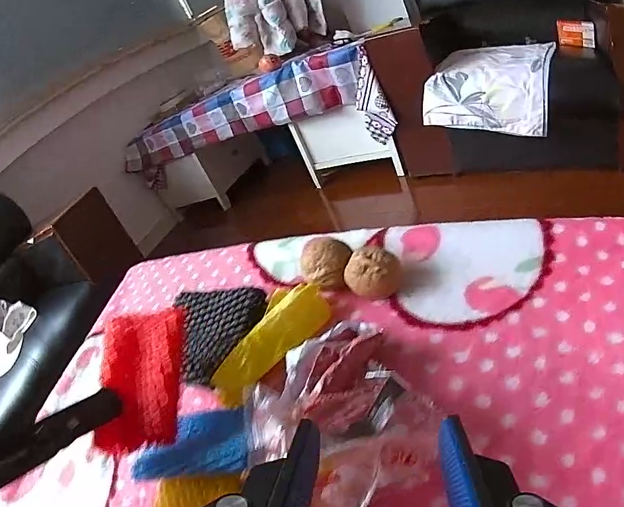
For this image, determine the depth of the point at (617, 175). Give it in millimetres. 993 millimetres
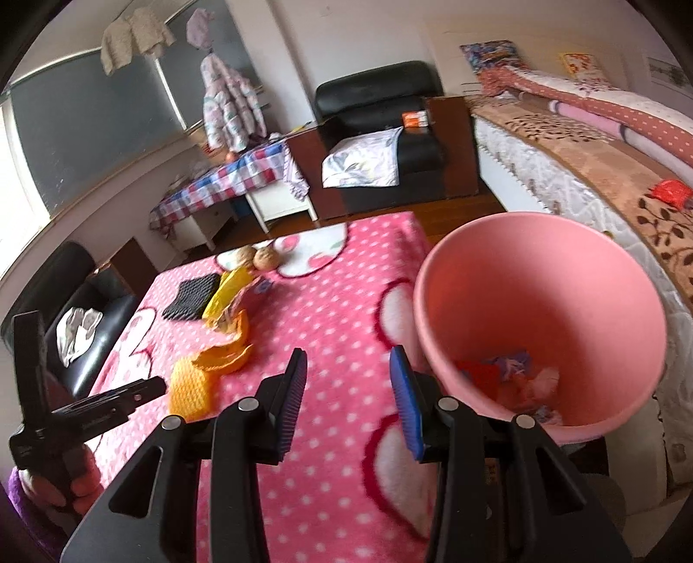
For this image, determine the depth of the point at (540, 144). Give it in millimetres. 477 millimetres
